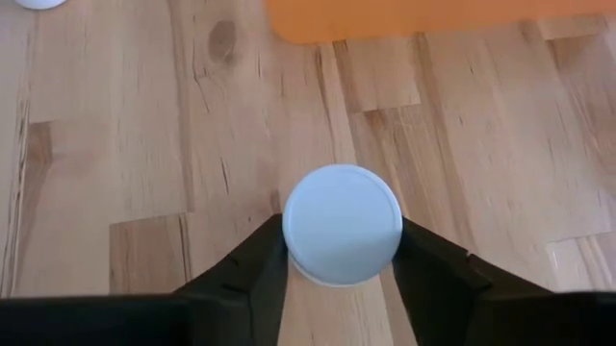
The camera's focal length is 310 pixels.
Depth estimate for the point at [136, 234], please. about 0.159 meters
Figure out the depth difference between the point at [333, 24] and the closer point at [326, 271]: about 0.087 meters
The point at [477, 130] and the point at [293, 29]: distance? about 0.120 meters
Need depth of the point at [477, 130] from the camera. about 0.176 meters
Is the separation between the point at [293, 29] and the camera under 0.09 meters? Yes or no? no
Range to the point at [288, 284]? about 0.153 meters
